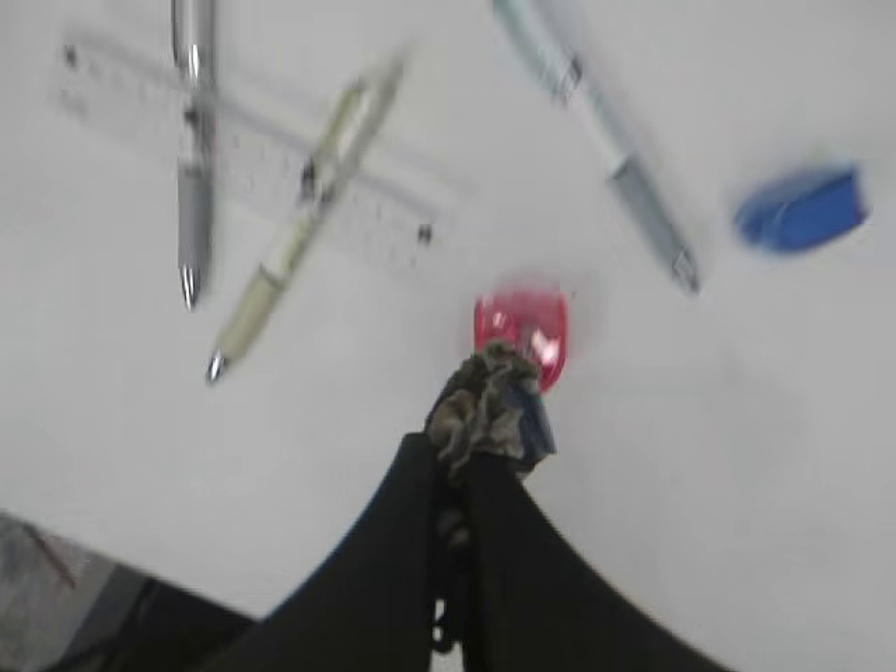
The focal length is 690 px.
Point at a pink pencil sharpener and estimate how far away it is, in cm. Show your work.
Position in the image: (521, 325)
Opposite edges: (473, 340), (567, 340)
Span in the image = 567 - 473 = 94 px
Physical span ≈ 3.8 cm
Depth = focal length · physical span / span in the image = 690 · 3.8 / 94 = 27.9 cm
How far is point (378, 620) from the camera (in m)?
0.067
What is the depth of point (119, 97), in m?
0.279
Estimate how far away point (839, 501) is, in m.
0.292
